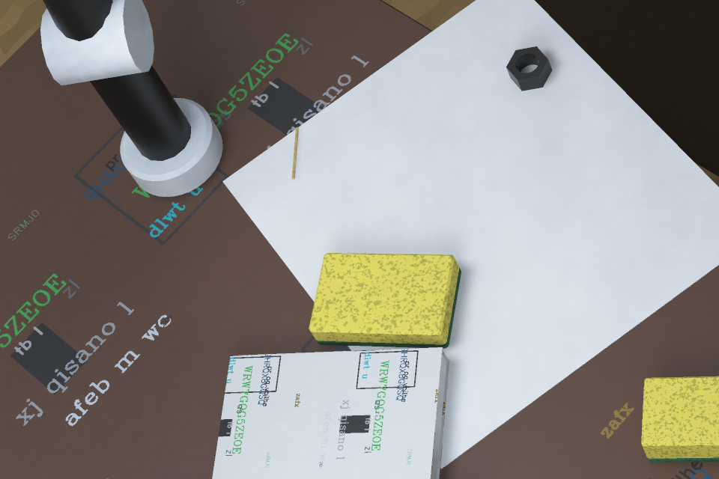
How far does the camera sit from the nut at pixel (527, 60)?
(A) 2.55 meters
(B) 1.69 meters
B
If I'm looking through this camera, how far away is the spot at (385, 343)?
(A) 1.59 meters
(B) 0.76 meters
A
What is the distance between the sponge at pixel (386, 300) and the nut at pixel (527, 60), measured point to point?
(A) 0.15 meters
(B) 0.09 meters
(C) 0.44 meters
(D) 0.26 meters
D
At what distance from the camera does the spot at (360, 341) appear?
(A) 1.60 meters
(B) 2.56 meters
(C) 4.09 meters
A
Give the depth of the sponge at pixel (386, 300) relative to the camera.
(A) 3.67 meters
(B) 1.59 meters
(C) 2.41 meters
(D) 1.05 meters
B
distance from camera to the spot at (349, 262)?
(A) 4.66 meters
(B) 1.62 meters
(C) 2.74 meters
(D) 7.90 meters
B
